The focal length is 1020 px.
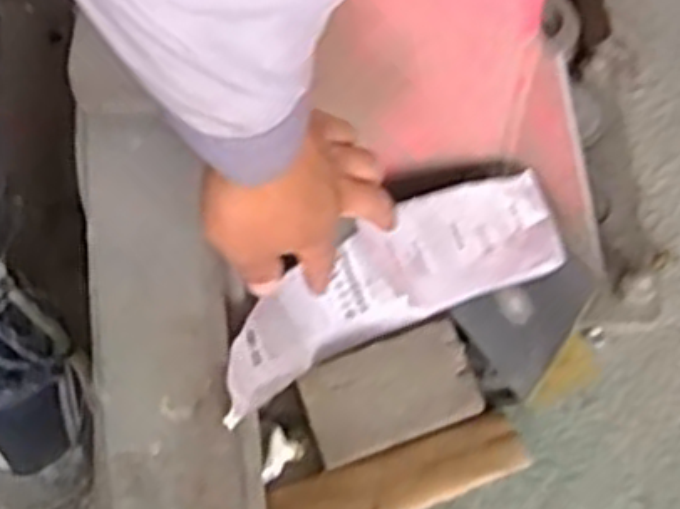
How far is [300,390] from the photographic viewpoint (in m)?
0.759

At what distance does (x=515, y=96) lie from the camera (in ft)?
2.474

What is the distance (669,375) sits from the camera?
0.816m

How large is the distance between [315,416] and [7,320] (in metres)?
0.226

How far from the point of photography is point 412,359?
0.769 m

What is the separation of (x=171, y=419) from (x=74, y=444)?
150mm

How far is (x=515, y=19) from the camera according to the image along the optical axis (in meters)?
0.688

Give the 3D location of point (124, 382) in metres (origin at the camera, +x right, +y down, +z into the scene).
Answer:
(-0.127, 0.076, 0.625)

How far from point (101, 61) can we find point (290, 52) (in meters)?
0.279

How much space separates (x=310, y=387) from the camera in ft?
2.487

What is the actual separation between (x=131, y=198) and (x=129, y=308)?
71 mm

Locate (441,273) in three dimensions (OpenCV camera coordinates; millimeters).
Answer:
(78, 14, 773)

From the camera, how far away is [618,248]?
86.0cm

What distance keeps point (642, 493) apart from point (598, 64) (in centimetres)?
39.7

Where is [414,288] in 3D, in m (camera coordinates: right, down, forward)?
(0.057, 0.026, 0.766)

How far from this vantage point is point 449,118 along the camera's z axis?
29.11 inches

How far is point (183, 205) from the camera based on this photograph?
0.647 m
